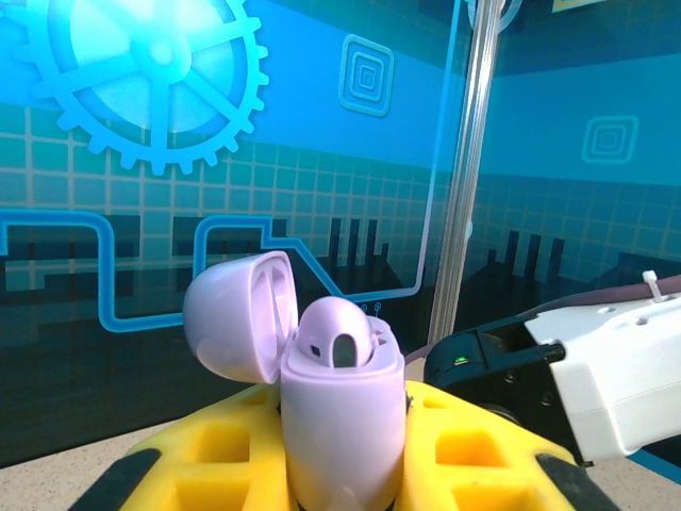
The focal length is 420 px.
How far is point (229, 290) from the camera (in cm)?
6.8
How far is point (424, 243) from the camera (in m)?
0.867
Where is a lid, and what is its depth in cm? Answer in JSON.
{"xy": [239, 311], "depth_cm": 6.6}
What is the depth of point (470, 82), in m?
0.836
